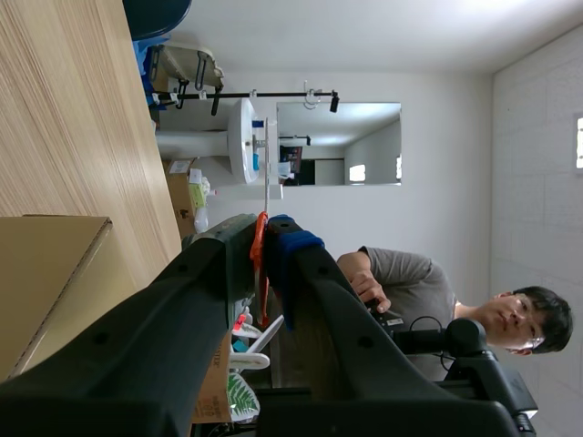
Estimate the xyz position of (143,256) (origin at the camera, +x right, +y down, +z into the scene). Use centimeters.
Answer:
(-20.0, 5.2, 46.2)

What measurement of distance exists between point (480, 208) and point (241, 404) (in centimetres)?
238.0

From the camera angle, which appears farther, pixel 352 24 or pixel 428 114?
pixel 428 114

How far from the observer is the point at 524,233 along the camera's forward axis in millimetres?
2216

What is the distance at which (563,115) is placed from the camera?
1879mm

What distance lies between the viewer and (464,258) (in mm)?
2593

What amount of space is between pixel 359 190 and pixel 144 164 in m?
2.165

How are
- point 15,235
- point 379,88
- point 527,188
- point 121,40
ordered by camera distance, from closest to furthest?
point 15,235, point 121,40, point 527,188, point 379,88

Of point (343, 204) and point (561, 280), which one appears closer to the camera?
point (561, 280)

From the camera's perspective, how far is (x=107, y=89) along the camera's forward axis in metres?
0.370

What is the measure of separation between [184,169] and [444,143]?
1760mm

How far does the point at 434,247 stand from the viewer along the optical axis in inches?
101.66

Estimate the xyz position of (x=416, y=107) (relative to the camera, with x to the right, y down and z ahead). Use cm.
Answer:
(83.1, -75.5, 246.8)

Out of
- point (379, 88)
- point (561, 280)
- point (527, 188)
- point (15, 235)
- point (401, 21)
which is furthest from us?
point (379, 88)

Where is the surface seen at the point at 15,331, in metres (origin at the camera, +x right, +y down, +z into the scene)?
(-0.090, 0.037, 0.112)

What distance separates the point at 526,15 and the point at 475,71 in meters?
0.742

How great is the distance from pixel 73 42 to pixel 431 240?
257.2 cm

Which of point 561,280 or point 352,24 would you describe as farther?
point 561,280

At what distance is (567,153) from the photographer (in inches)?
73.59

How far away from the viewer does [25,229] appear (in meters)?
0.149

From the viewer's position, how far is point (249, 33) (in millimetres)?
1848

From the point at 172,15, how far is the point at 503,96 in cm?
251.4

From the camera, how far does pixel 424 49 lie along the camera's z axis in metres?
2.065
